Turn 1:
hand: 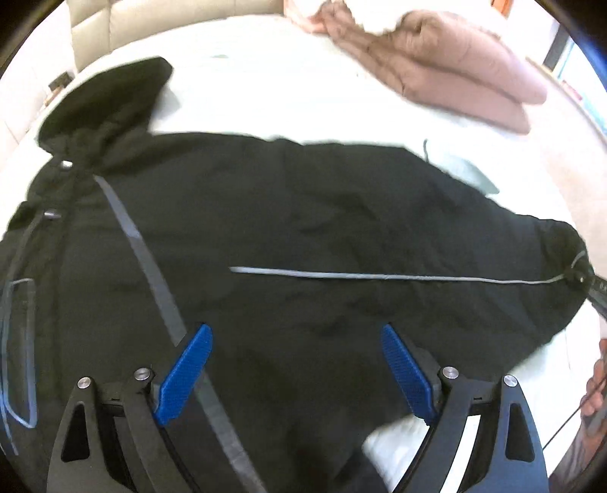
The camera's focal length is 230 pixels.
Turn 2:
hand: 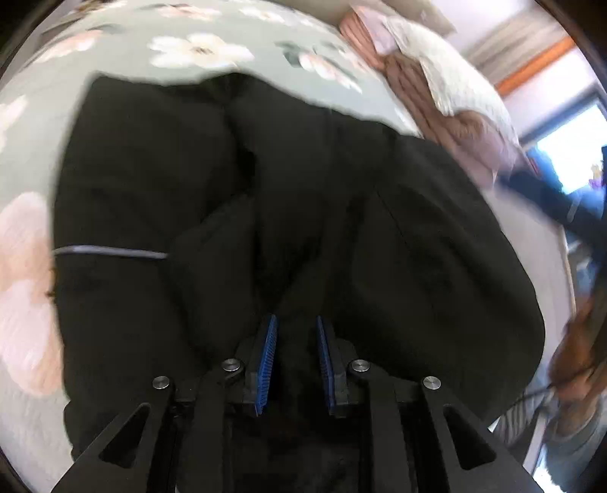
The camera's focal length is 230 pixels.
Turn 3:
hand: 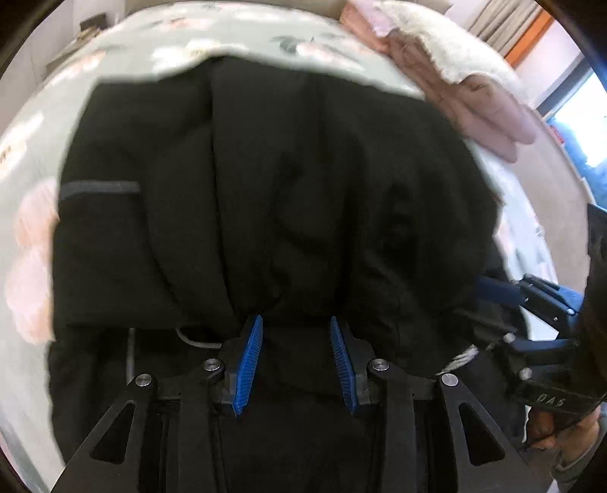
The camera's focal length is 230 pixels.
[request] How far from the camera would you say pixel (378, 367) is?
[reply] ~7.7 cm.
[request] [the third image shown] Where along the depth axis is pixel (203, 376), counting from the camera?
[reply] ~7.1 cm.
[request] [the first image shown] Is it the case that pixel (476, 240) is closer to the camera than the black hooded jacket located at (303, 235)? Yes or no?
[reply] No.
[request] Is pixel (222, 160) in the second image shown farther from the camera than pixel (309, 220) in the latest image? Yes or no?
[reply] Yes.
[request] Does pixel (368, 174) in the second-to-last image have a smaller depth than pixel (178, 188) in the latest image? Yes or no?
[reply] No.
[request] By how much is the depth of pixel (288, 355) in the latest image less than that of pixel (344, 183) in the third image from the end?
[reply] 6.0 cm.
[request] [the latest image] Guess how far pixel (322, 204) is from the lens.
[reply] ~11.1 cm.
